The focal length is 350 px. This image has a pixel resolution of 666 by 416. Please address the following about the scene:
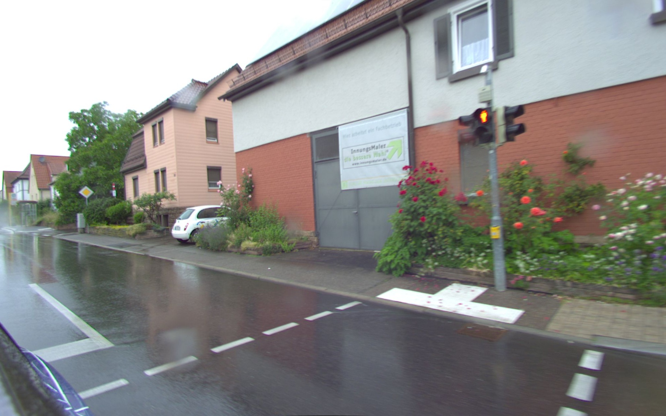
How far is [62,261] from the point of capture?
30.5 m

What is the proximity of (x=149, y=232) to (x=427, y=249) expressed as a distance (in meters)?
15.5

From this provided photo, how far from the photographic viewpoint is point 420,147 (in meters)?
8.85

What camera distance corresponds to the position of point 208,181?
66.8ft

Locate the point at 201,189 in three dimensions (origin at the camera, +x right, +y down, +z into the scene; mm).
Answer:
(-7253, -950, 19811)

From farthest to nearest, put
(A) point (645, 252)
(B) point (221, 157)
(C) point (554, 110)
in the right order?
1. (B) point (221, 157)
2. (C) point (554, 110)
3. (A) point (645, 252)

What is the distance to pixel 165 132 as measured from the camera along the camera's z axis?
19.5m

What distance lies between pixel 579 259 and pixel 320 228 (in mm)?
7303

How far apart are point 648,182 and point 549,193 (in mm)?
1494

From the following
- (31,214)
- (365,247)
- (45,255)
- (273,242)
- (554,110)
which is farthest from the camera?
(45,255)

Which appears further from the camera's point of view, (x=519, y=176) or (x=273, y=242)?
(x=273, y=242)

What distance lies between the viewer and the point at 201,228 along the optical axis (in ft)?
42.0

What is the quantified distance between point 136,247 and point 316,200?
863 centimetres

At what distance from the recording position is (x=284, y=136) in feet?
40.9

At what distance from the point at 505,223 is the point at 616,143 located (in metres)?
2.36

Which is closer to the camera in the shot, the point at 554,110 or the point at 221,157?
the point at 554,110

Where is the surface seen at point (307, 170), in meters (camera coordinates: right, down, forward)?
(-0.68, -1.19, 11.74)

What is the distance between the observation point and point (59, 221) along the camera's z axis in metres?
30.4

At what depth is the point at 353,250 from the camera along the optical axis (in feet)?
33.8

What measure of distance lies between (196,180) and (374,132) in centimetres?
1315

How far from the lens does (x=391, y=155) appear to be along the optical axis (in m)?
9.36

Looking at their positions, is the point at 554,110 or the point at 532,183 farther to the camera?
the point at 554,110

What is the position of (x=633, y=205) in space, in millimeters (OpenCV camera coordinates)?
(4797, -20, 5433)
